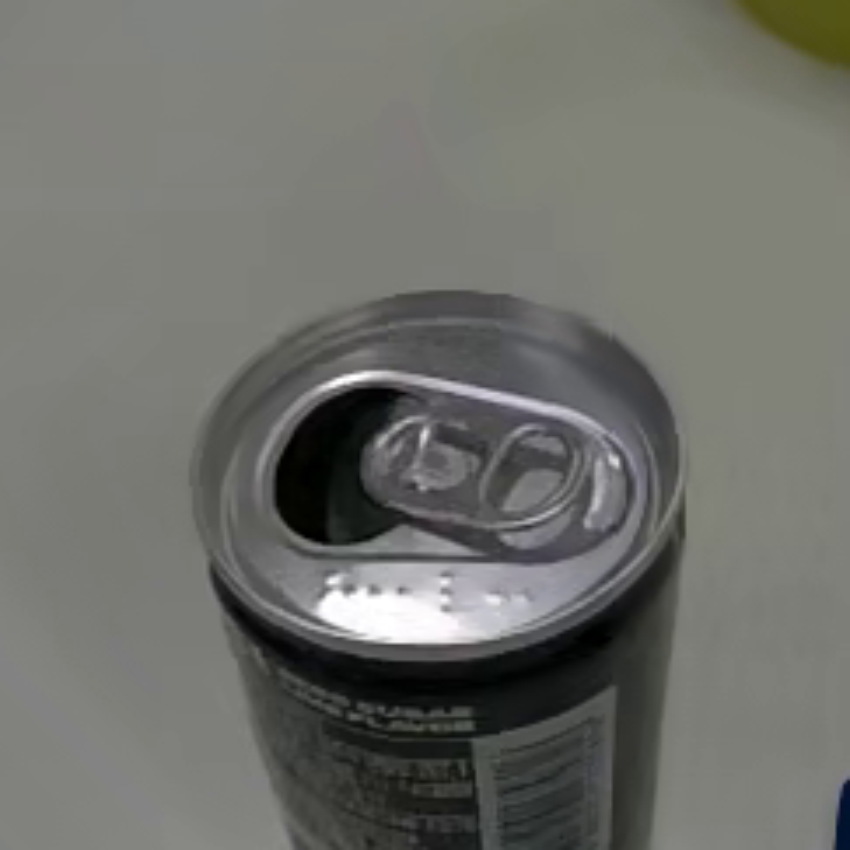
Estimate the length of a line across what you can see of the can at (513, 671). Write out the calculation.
Actual size ≈ 4.7 cm
Opposite edges: (239, 671), (666, 671)
Size in pixels = 666 - 239 = 427 px
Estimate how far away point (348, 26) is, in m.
0.412
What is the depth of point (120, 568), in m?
0.271
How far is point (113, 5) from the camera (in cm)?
43.8
